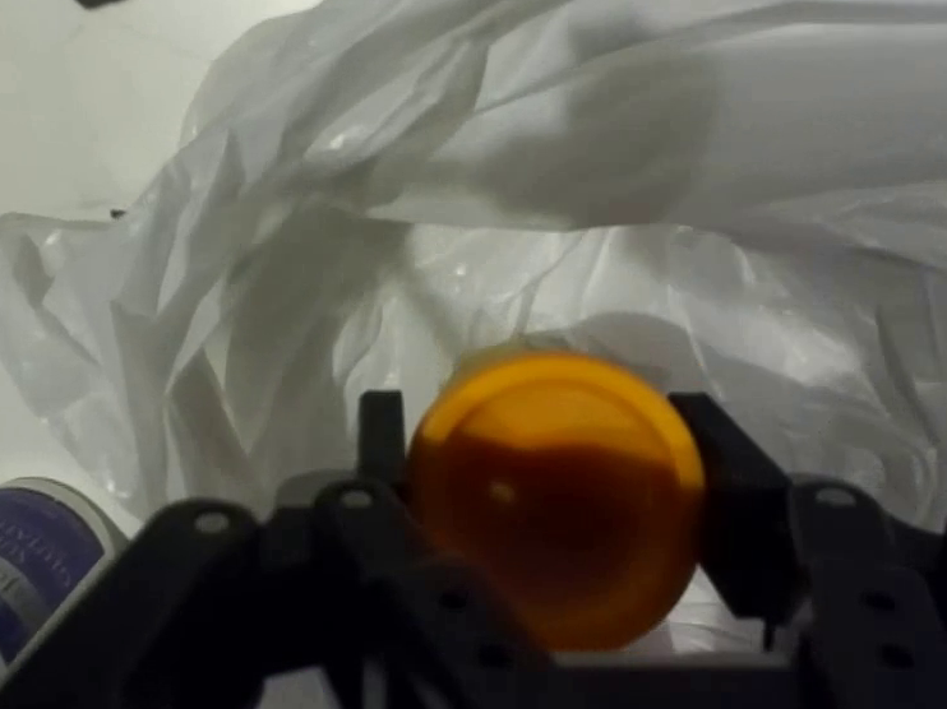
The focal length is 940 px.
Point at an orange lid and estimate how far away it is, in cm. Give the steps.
Location: (553, 453)
Endpoints: (452, 383), (681, 591)
Size in the image = sqrt((681 - 452)^2 + (591 - 383)^2) = 309 px
Physical size: about 4.9 cm
Distance from the camera = focal length * physical size / size in the image = 940 * 4.9 / 309 = 14.9 cm
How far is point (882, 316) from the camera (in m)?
0.20
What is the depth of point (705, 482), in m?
0.15
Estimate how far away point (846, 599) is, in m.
0.10
